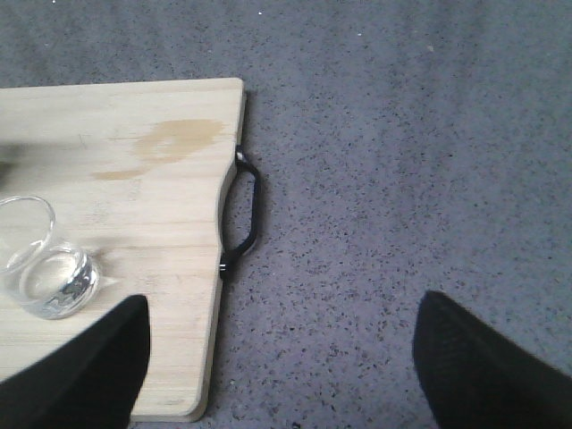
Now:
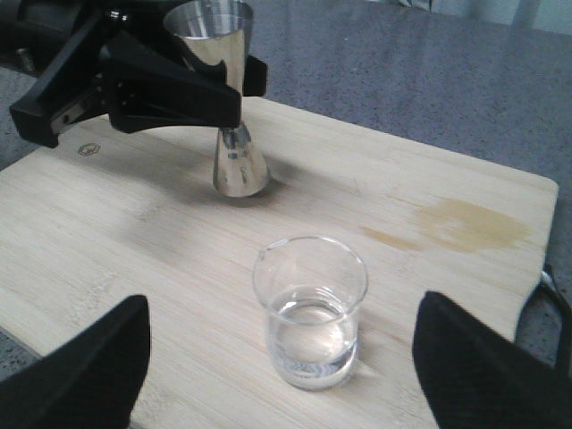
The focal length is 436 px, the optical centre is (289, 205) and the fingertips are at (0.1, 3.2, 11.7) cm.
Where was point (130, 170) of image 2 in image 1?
out of view
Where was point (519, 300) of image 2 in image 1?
[219, 180]
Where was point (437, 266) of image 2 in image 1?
[157, 180]
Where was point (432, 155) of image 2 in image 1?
[144, 90]
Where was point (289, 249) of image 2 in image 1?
out of view
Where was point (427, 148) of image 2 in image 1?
[139, 85]
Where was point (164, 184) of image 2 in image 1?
out of view
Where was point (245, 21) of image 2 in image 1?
out of view
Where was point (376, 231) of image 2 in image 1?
[105, 173]
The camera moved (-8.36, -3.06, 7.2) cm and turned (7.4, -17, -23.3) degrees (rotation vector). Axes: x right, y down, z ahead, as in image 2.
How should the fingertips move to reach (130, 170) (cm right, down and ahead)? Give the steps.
Match in image 1: out of view, so can't triangulate
Depth ~ 34.0 cm
Right of the camera = (x - centre x) * depth / focal length = (130 - 289) * 34.0 / 436 = -12.4 cm
Down from the camera = (y - centre y) * depth / focal length = (170 - 205) * 34.0 / 436 = -2.7 cm
From the fingertips = (right, down, depth) - fingertips = (-12.4, -2.7, 34.0) - (0.1, 3.2, 11.7) = (-12.5, -5.9, 22.3) cm
Between the fingers? no
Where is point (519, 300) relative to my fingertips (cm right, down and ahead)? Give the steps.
Match in image 1: (219, 180)
Lens distortion: small
Without the rotation = (219, 180) rotated by (-7.4, 17, 23.3) degrees = (350, 236)
Parallax in x = 350 - 519 = -169 px
Pixels from centre = 350 - 289 = 61 px
Depth = (focal length * move right - pixels from centre * move ahead) / parallax = (436 * (-8.36) - 61 * 7.2) / (-169) = (-3644.96 - 439.2) / (-169) = -4084.16 / (-169) = 24.2 cm
Right of the camera = (x - centre x) * depth / focal length = (519 - 289) * 24.2 / 436 = 12.8 cm
Down from the camera = (y - centre y) * depth / focal length = (300 - 205) * 24.2 / 436 = 5.3 cm
From the fingertips = (right, down, depth) - fingertips = (12.8, 5.3, 24.2) - (0.1, 3.2, 11.7) = (12.7, 2.1, 12.5) cm
Between the fingers? no
